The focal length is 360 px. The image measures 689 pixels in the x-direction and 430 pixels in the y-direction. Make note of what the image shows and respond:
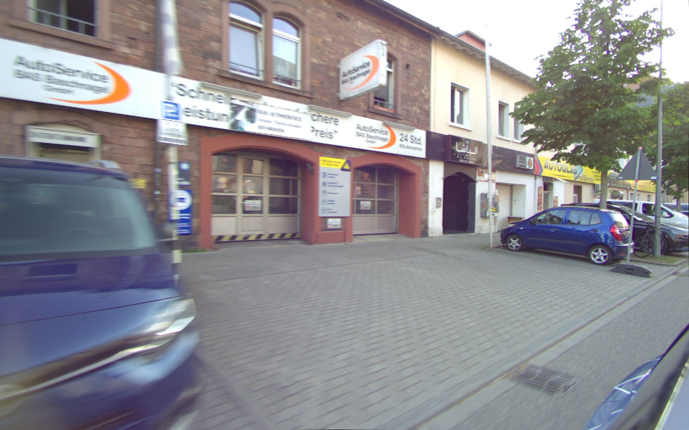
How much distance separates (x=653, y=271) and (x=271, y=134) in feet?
32.7

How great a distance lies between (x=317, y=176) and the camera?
10722 mm

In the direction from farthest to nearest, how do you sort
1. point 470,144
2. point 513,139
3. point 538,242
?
point 513,139 > point 470,144 > point 538,242

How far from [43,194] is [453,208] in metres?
16.3

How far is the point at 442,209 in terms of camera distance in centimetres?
1713

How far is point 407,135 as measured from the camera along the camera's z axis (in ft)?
41.9

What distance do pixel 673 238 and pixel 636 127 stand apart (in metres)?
3.97

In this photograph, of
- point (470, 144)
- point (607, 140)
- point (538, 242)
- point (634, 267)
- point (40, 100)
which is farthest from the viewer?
point (470, 144)

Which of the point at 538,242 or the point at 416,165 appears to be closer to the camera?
the point at 538,242

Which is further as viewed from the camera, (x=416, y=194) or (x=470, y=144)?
(x=470, y=144)

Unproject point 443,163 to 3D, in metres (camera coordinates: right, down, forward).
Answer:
(4.16, -1.84, 14.29)

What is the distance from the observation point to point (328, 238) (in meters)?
11.0

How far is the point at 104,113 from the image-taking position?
7492mm

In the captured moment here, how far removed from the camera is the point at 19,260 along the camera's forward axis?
1835mm

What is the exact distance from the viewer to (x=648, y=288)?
700 cm

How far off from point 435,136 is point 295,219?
6370 millimetres

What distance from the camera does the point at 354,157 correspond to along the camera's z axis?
11.6 meters

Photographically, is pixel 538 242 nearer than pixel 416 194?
Yes

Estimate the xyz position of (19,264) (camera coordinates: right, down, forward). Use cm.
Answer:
(-157, 25, 175)

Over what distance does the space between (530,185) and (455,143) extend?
7113 millimetres

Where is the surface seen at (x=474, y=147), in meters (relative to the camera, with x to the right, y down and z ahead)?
(5.75, -2.61, 15.15)

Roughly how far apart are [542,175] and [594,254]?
430 inches

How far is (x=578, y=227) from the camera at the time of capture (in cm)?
1024
